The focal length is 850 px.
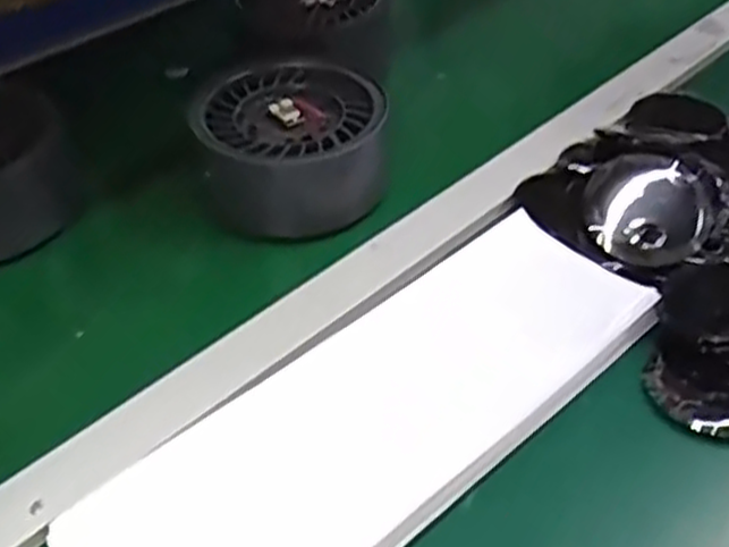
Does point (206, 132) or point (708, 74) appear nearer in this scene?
point (206, 132)

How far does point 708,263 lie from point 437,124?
32.5cm

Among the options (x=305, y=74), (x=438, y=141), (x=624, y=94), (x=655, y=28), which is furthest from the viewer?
(x=655, y=28)

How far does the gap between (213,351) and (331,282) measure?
96 mm

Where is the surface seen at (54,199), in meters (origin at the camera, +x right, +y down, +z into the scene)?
(-0.227, -0.054, 0.628)

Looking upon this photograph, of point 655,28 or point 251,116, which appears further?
point 655,28

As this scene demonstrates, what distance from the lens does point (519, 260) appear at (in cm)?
58.2

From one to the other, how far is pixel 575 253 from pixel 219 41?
0.394 meters

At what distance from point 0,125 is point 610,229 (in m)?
0.428

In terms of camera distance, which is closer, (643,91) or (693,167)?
(693,167)

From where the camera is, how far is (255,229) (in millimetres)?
616

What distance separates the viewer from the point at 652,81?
0.748 metres

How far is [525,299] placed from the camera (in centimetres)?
57.9

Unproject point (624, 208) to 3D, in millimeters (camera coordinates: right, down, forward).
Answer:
(173, -43, 563)

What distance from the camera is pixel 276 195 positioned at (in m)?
0.600

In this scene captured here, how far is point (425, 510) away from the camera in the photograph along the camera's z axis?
1.392ft

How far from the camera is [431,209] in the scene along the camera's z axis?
62.5 centimetres

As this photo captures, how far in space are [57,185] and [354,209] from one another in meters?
0.219

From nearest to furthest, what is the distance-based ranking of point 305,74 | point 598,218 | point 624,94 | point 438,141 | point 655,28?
point 598,218 → point 305,74 → point 624,94 → point 438,141 → point 655,28

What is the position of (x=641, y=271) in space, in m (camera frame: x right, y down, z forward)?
(0.178, -0.001, 0.543)

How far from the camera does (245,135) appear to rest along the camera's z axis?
0.591m

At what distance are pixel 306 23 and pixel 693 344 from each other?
42.0 centimetres

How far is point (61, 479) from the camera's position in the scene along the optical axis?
0.459 metres
